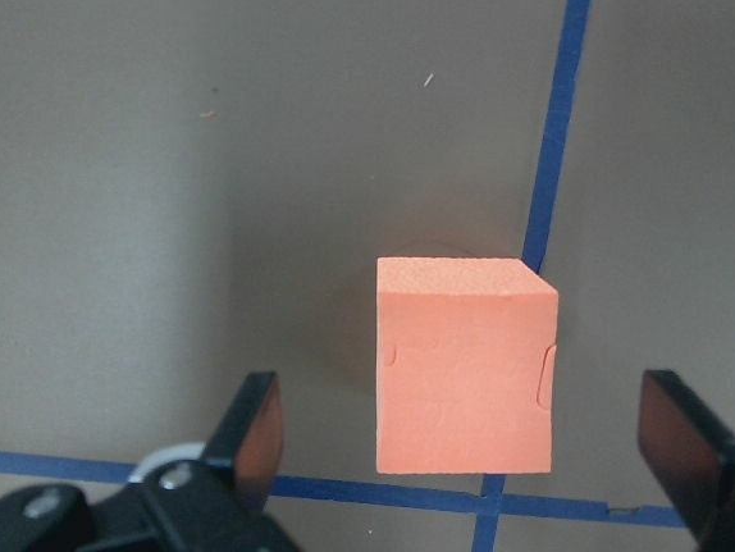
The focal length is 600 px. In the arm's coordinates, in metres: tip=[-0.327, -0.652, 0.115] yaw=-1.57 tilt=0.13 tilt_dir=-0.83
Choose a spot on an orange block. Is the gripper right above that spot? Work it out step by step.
Orange block: pixel (465, 340)
Going straight down, the gripper lands at: (442, 347)
Gap right in the picture ≈ 0.008 m
Gap up in the picture ≈ 0.002 m
Picture right, in the arm's axes = (cos(yaw), sin(yaw)) = (cos(-1.57), sin(-1.57)) = (0.001, -1.000)
Picture up, in the arm's axes = (-sin(yaw), cos(yaw)) = (1.000, 0.001)
Move = gap right × picture right + gap up × picture up = 0.008 × (0.001, -1.000) + 0.002 × (1.000, 0.001) = (0.002, -0.008) m
New position = tip + move = (-0.327, -0.652) + (0.002, -0.008) = (-0.325, -0.660) m
Distance to move = √(0.002² + (-0.008)²) = 0.008 m
Lined up (within 0.02 m)? 0.008 < 0.02, so yes
